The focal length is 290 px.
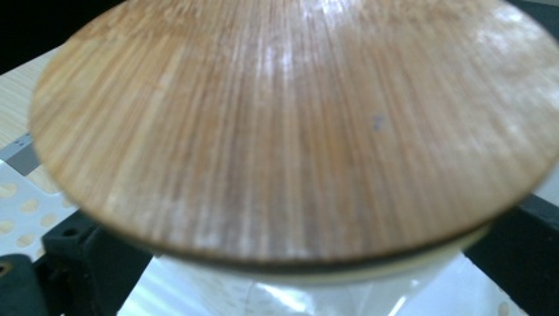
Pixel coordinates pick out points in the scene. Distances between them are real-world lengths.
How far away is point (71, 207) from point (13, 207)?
0.098 feet

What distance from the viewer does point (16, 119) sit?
0.290m

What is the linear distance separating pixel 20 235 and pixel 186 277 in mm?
94

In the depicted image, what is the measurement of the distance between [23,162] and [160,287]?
0.101m

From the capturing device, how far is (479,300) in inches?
6.01

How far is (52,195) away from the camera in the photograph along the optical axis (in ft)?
0.550

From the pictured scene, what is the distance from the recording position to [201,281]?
0.172 meters

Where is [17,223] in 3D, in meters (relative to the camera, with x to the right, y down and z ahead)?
(-0.143, 0.036, 0.155)

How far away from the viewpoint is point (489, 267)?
0.077 metres

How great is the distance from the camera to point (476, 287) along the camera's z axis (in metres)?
0.157

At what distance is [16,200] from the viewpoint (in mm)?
153

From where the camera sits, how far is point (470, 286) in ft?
0.519

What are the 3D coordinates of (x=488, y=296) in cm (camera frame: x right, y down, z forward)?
(11.3, 7.5, 15.3)
